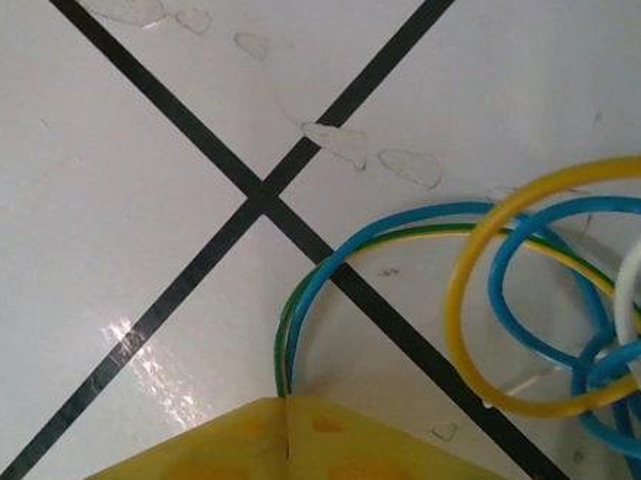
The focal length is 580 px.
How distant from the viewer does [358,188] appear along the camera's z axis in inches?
3.84

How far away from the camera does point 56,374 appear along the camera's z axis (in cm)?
10.9

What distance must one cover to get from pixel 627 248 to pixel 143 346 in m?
0.082

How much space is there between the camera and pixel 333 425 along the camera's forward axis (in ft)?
0.267

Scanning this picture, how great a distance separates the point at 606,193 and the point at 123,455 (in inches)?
3.69

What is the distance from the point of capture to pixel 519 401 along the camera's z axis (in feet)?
0.300

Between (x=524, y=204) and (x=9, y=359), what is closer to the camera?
(x=524, y=204)

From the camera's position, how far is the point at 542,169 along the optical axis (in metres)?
0.092

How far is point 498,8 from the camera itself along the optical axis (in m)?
0.094

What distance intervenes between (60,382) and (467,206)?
8.2cm

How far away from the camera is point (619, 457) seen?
0.089m

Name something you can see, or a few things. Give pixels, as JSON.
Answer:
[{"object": "cables", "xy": [602, 328]}]

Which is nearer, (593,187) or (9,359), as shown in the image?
(593,187)

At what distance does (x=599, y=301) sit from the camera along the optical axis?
8.9 centimetres

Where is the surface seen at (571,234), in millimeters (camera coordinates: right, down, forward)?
(38, -1, 91)

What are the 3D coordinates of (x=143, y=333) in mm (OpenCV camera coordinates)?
(-33, 17, 105)
